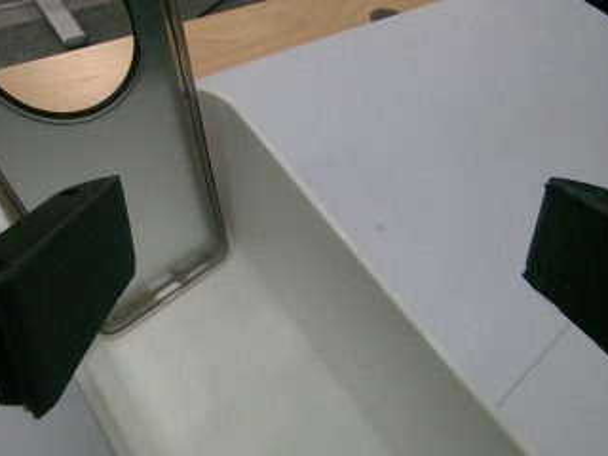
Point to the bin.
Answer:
[282, 379]

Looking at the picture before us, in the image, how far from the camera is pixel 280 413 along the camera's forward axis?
0.656 ft

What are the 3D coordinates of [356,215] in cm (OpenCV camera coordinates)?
(3.5, -0.8, 27.4)

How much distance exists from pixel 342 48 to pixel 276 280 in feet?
0.83

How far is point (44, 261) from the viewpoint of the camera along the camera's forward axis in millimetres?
63

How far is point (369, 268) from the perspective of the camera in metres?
0.14

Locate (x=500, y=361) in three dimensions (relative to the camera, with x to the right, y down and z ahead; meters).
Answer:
(0.113, 0.077, 0.236)

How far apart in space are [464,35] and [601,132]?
0.532 ft

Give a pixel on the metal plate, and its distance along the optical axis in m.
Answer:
(139, 162), 0.176 m

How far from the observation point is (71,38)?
1201mm

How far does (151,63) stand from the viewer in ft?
0.52

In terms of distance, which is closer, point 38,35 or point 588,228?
point 588,228

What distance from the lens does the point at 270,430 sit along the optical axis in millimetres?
195

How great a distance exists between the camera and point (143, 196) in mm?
185

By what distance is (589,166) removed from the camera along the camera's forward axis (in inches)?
13.55

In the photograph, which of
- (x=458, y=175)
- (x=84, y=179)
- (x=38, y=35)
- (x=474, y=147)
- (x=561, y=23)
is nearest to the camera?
(x=84, y=179)

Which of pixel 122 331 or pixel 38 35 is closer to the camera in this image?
pixel 122 331

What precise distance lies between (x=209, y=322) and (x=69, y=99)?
22.0 centimetres

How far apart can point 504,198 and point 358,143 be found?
0.12 meters
